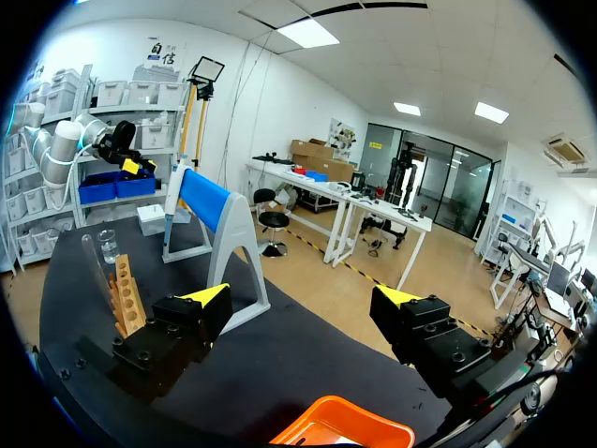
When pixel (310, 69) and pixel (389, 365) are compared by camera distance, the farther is pixel (310, 69).
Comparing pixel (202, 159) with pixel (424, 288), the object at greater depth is pixel (202, 159).
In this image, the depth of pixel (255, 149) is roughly 2.87 m.
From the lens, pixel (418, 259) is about 2.44 m away.
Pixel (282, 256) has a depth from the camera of 2.05 m.
